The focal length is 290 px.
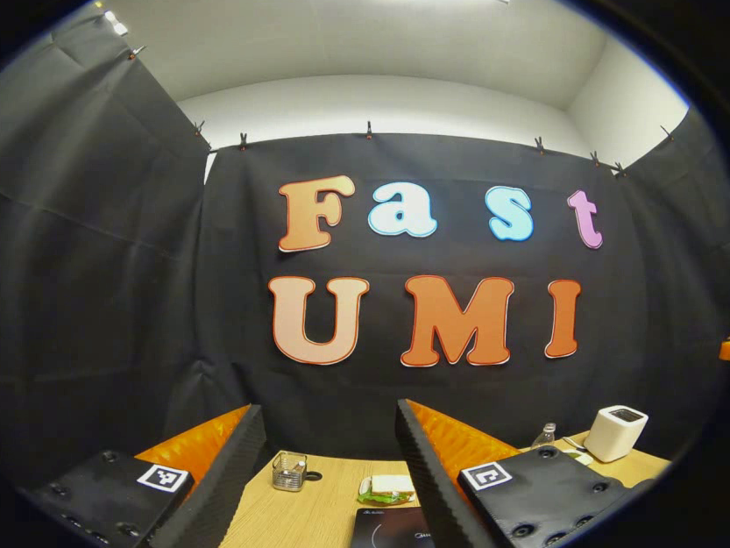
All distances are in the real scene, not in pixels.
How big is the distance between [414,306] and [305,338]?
382 mm

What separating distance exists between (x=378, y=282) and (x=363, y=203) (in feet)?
1.17

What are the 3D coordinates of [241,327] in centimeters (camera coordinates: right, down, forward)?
(-44.9, 22.4, 93.8)

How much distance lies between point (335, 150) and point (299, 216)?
416mm

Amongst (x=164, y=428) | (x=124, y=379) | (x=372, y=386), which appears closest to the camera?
(x=124, y=379)

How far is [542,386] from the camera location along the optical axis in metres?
0.77

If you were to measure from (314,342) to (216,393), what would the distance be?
423 millimetres

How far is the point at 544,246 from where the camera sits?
916 millimetres

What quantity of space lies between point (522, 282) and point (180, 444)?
102.8 cm

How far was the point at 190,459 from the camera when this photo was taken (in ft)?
0.22

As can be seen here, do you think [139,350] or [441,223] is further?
[441,223]

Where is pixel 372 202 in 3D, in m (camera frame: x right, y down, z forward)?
(0.032, -0.311, 1.041)

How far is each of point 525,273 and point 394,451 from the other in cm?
82.7

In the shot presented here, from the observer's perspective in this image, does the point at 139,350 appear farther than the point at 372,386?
No

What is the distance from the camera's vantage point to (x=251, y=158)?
119.2 cm

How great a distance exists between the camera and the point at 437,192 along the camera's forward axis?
1034 mm

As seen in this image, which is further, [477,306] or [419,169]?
[419,169]

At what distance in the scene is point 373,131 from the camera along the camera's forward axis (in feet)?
4.14

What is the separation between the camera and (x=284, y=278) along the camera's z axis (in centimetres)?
97.2

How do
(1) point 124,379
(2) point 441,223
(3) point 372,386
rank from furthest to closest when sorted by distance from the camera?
(2) point 441,223
(3) point 372,386
(1) point 124,379

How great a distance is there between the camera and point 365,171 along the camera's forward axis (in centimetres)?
110.1

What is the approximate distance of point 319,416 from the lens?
829 mm

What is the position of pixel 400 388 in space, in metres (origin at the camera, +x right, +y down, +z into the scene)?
(0.126, 0.413, 0.826)
